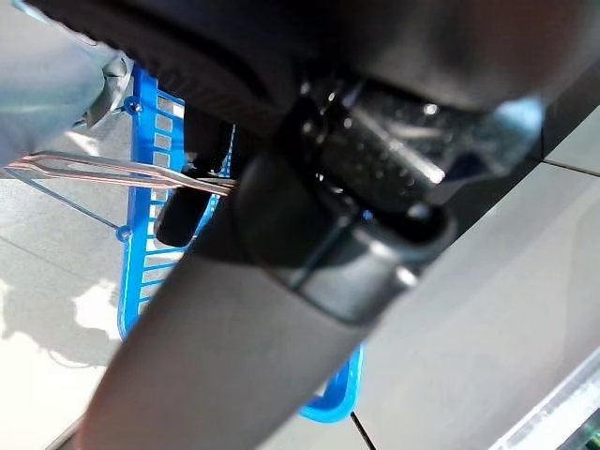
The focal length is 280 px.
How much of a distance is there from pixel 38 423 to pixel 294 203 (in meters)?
0.86

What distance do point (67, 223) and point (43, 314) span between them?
0.18m

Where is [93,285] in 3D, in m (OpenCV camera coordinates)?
(-0.368, 0.083, 0.496)

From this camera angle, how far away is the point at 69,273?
18.60 inches

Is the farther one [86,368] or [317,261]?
[86,368]

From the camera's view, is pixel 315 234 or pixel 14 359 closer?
pixel 315 234

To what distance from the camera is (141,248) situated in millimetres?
243

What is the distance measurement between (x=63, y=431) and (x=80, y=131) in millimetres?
660

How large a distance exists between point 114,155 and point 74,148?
0.05 metres

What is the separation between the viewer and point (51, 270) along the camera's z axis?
1.509 feet

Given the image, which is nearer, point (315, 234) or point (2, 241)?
point (315, 234)

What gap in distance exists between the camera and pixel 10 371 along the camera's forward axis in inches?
19.89

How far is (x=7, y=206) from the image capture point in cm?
40.0

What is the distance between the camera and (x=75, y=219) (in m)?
0.44

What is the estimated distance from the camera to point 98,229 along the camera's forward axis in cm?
46.1

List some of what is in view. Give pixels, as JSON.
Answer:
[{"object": "wire handle", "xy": [113, 169]}]

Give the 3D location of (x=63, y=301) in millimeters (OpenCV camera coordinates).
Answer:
(-416, 110, 488)

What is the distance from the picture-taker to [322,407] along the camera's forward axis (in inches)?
9.55
